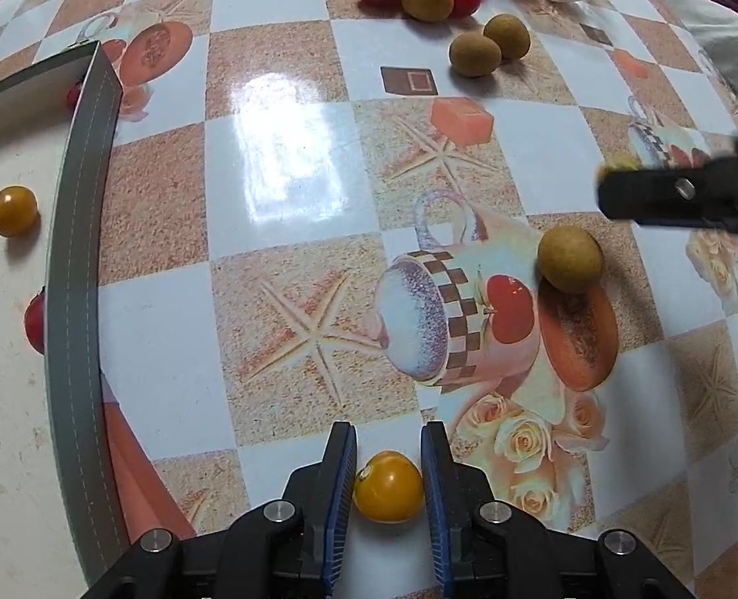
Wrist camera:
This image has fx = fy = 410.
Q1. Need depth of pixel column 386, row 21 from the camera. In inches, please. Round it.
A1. 7 in.

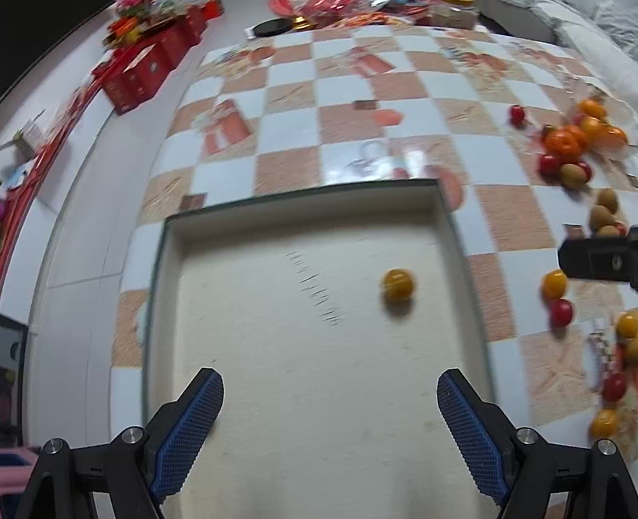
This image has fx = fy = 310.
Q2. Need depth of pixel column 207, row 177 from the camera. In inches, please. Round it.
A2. 11 in.

